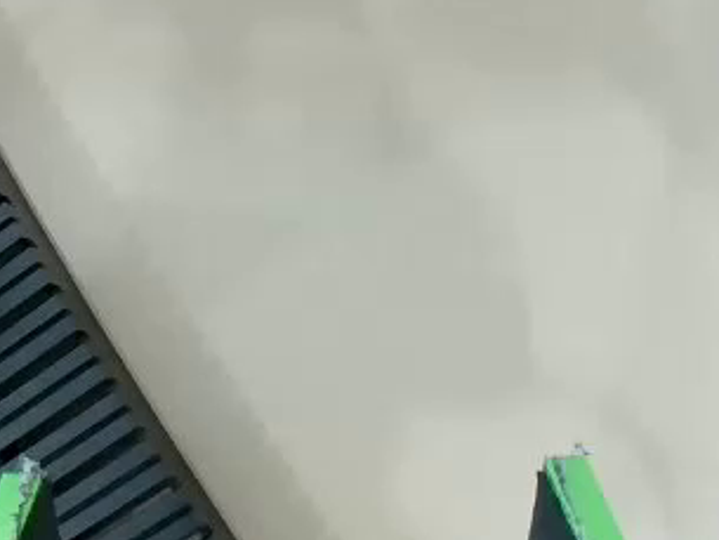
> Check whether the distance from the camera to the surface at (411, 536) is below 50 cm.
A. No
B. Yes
B. Yes
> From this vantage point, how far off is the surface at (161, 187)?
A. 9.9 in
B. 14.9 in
A. 9.9 in
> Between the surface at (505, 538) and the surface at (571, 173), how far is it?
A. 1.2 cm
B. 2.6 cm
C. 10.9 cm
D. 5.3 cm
C. 10.9 cm
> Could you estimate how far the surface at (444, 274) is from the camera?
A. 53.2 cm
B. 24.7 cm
B. 24.7 cm
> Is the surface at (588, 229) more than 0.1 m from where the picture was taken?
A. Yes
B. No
A. Yes
